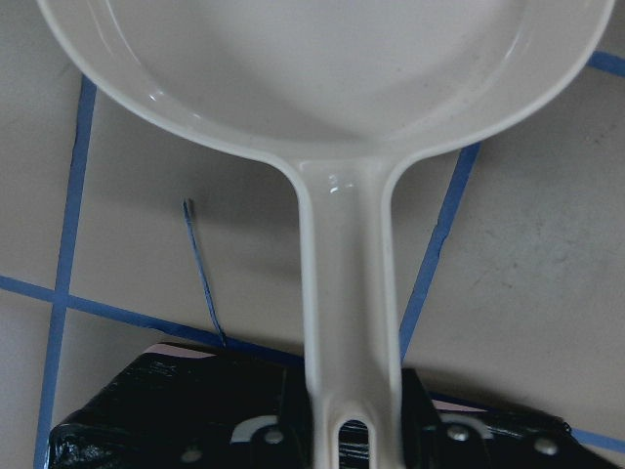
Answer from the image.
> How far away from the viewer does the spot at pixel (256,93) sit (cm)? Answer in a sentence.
In camera coordinates, the spot at pixel (256,93) has a depth of 20.1 cm.
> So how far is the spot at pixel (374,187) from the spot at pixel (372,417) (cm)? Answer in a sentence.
Measured in 3D, the distance from the spot at pixel (374,187) to the spot at pixel (372,417) is 7.2 cm.
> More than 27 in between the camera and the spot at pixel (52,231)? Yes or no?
No.
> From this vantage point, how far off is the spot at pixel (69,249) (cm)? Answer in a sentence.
The spot at pixel (69,249) sits 31.0 cm from the camera.
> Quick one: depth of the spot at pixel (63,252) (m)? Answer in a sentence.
The range from the camera to the spot at pixel (63,252) is 0.311 m.
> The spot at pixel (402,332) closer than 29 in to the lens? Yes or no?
Yes.
